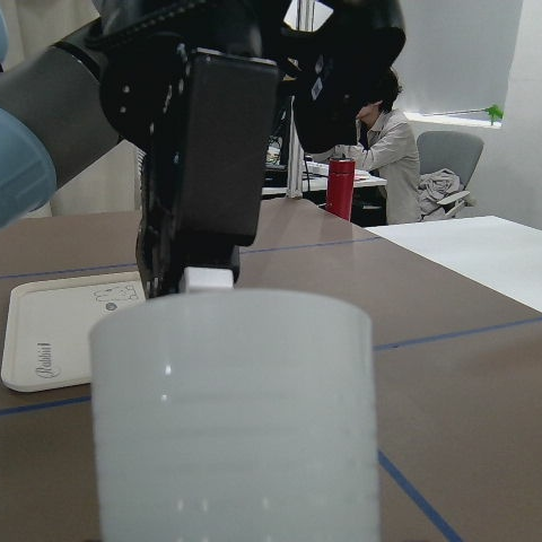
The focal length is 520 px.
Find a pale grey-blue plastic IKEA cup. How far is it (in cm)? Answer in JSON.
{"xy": [234, 412], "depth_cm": 14.4}
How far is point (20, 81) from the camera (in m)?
0.31
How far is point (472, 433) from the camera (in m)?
0.50
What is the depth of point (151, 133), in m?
0.24
